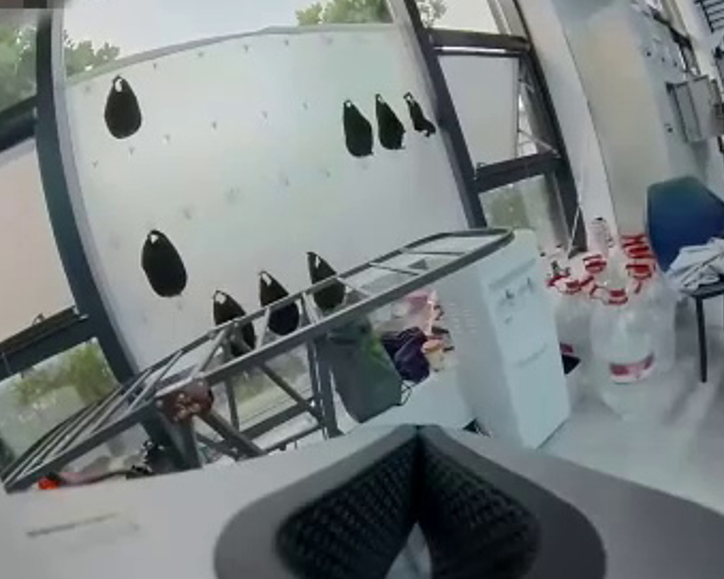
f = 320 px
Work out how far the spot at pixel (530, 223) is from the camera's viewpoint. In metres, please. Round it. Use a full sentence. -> In this image, the depth of the spot at pixel (530, 223) is roughly 1.97 m.
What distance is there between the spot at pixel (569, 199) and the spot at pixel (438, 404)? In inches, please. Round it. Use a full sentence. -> The spot at pixel (438, 404) lies at a distance from the spot at pixel (569, 199) of about 66 in.
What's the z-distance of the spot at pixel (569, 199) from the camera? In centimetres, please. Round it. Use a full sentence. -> The distance from the camera to the spot at pixel (569, 199) is 188 cm.
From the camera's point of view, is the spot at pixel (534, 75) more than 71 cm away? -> Yep.
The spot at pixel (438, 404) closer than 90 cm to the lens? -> Nope.
